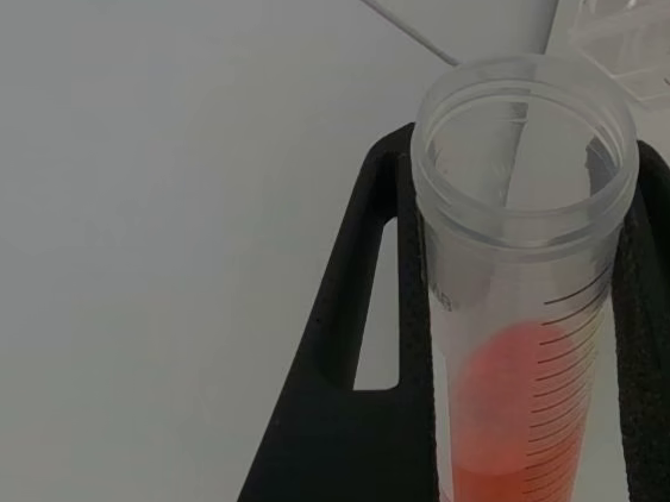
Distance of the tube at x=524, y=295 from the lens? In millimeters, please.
About 110 millimetres
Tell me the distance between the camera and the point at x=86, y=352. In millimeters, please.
About 349 millimetres
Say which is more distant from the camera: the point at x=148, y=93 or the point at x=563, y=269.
The point at x=148, y=93
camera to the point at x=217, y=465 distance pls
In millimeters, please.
About 381 millimetres
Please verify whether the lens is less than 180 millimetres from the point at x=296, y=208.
No
